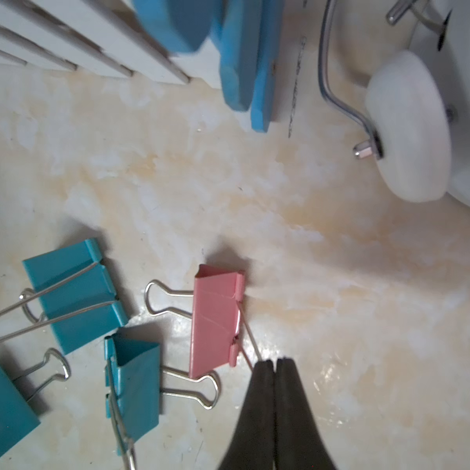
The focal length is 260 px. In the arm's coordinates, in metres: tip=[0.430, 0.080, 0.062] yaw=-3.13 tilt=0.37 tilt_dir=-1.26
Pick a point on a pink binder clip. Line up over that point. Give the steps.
Pink binder clip: pixel (214, 325)
Spot straight below the gripper: (283, 320)
Error right in the image ~ -0.034 m
Error up in the image ~ 0.002 m
Image right, in the arm's axes = (cos(yaw), sin(yaw)) = (cos(-3.13), sin(-3.13)) = (-1.000, -0.012)
Image up, in the arm's axes = (-sin(yaw), cos(yaw)) = (0.012, -1.000)
Move = error right * image right + error up * image up = -0.034 * (-1.000, -0.012) + 0.002 * (0.012, -1.000) = (0.034, -0.002) m
New position = tip + move = (0.430, 0.080) + (0.034, -0.002) = (0.464, 0.078) m
Distance to move = sqrt(0.034**2 + (-0.002)**2) = 0.034 m
Already lined up (within 0.02 m)? 0.034 >= 0.02, so no
